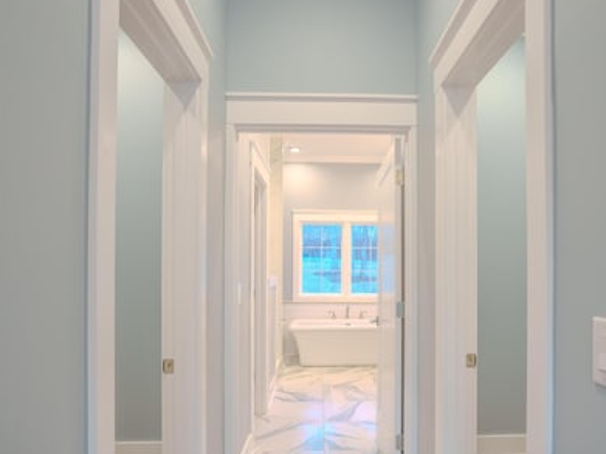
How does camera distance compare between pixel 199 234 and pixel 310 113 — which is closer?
pixel 199 234

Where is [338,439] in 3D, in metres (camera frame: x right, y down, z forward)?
(0.28, 1.63, 3.40)

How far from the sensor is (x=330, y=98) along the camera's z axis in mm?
2448

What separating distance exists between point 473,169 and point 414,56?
88 cm

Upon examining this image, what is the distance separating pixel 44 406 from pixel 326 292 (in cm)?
594

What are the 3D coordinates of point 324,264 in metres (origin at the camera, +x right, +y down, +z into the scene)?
(0.33, 0.56, 6.70)

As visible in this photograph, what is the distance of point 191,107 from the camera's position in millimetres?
1865

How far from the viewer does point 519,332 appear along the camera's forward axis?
3.07 m

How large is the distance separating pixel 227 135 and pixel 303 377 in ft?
12.2

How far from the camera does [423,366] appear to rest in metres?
2.18

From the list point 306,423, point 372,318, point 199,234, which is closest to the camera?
point 199,234

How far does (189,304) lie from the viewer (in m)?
1.78

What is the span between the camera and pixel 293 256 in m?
6.63

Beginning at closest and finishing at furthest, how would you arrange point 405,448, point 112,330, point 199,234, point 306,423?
point 112,330
point 199,234
point 405,448
point 306,423

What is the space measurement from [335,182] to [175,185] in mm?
4995

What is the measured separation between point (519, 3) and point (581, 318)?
90cm

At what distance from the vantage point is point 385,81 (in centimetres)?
246

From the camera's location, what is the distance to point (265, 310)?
415cm

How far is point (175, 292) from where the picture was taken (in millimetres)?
1783

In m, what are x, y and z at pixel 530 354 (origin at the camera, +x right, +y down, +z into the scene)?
(0.54, 0.30, 1.03)

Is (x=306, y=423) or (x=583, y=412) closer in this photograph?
(x=583, y=412)

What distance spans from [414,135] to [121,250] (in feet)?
6.78

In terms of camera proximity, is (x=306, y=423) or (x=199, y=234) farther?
(x=306, y=423)
